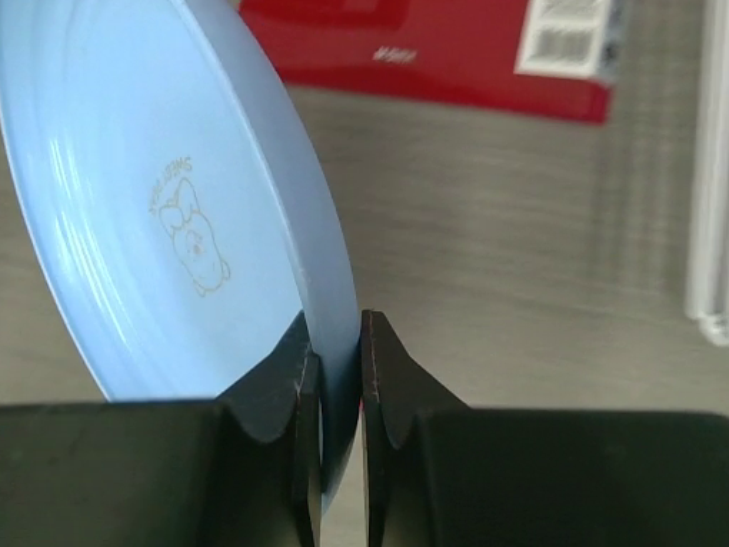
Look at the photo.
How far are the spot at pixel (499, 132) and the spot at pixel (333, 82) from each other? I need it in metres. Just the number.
0.109
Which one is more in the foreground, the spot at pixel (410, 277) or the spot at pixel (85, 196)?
spot at pixel (85, 196)
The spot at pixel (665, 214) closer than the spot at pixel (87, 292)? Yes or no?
No
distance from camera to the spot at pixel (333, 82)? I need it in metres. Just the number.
0.352
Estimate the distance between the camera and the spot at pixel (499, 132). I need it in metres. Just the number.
0.329
